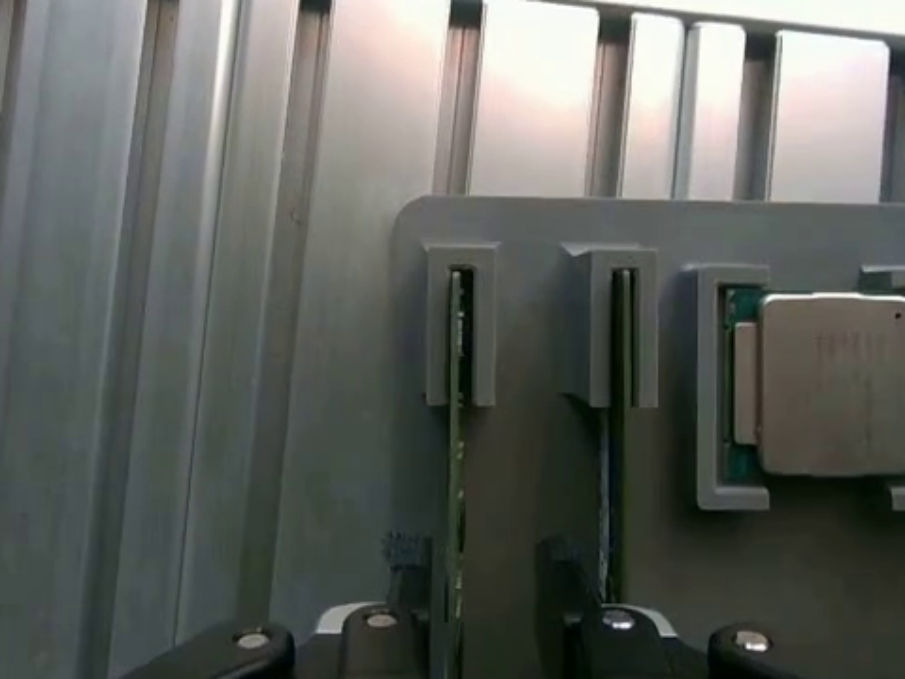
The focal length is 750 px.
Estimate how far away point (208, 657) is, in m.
0.087
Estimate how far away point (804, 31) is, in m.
0.200
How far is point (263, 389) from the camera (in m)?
0.192
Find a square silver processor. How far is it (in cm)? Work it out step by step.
Pixel: (838, 364)
Opposite edges: (839, 295), (839, 476)
Span in the image = 476 - 295 = 181 px
True span ≈ 4.3 cm
Depth = focal length × true span / span in the image = 750 × 4.3 / 181 = 17.8 cm
